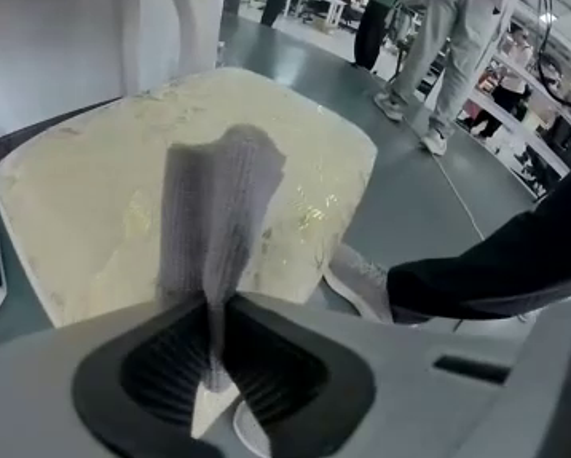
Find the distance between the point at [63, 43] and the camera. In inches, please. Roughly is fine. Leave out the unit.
13
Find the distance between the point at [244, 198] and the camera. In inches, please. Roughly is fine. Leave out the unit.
4
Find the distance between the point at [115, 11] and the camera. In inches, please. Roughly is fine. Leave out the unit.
15
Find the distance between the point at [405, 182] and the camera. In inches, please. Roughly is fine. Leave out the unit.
41
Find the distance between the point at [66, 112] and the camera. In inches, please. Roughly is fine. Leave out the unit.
19
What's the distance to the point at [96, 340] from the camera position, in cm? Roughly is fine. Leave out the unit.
6
